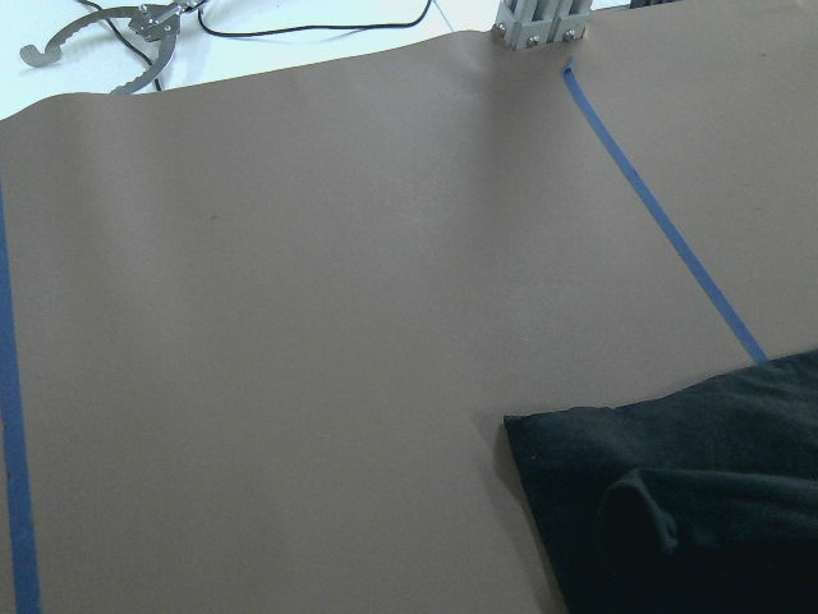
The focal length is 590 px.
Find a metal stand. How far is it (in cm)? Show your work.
Location: (527, 22)
Edge pixels: (496, 24), (586, 24)
Apparent size = 586 - 496 = 90 px
Actual size ≈ 7.0 cm
Depth = focal length · actual size / apparent size = 590 · 7.0 / 90 = 45.9 cm
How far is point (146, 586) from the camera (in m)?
0.267
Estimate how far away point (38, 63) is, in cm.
54.8
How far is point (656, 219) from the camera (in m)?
0.398
